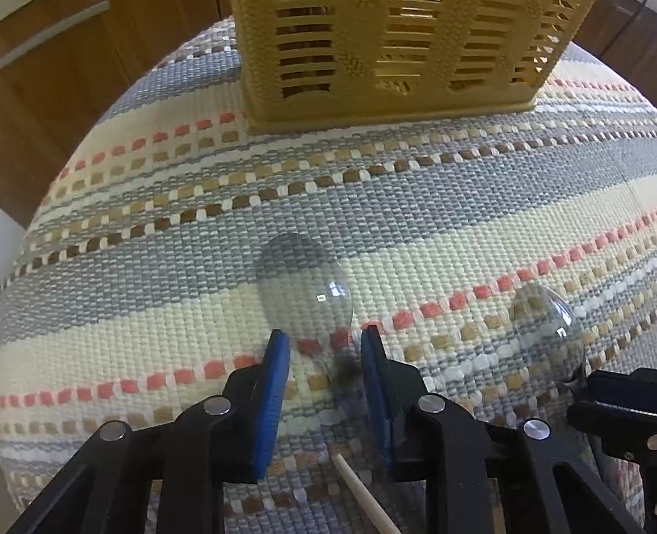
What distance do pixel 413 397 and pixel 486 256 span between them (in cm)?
8.8

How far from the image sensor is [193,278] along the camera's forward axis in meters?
0.139

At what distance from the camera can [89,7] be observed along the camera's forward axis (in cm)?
19.7

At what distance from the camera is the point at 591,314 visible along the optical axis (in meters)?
0.139

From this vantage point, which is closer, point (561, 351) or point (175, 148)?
point (561, 351)

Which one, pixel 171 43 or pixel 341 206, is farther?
pixel 171 43

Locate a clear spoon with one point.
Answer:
(307, 284)

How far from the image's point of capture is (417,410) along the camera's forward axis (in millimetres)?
77

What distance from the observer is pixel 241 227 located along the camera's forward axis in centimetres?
14.7

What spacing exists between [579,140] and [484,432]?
8.33 inches

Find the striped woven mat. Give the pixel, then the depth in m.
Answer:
(441, 196), 0.157 m

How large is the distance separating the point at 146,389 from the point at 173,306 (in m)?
0.037

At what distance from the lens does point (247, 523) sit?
0.348ft

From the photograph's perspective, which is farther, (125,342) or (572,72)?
(572,72)

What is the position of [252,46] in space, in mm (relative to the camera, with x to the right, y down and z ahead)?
(-31, -88, 118)

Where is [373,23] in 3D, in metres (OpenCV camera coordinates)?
(0.018, -0.097, 0.114)

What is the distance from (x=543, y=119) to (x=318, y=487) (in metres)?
0.241

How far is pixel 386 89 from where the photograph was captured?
151mm

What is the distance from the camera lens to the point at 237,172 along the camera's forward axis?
157mm
